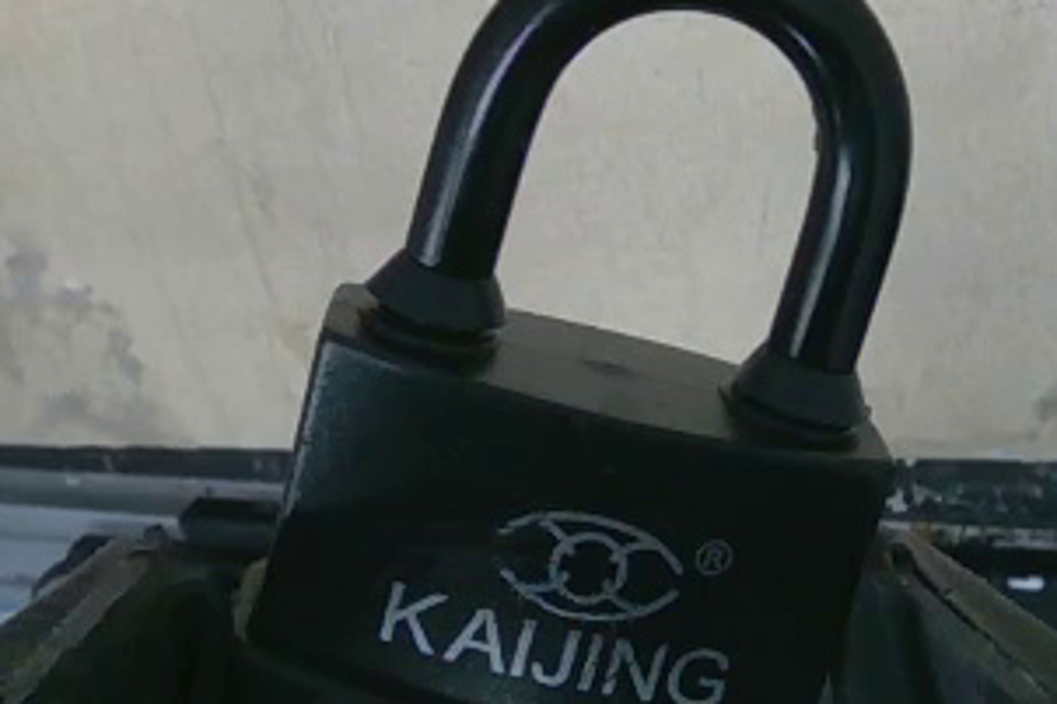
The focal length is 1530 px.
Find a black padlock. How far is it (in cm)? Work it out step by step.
Position in the image: (551, 590)
Edges: (322, 330), (887, 479)
Size in pixels = sqrt((887 - 322)^2 + (479 - 330)^2) = 584 px
Real size: about 5.0 cm
Distance from the camera = focal length * real size / size in pixels = 1530 * 5.0 / 584 = 13.1 cm
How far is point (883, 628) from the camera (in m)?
0.126
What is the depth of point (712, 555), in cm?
13.0
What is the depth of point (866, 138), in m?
0.131
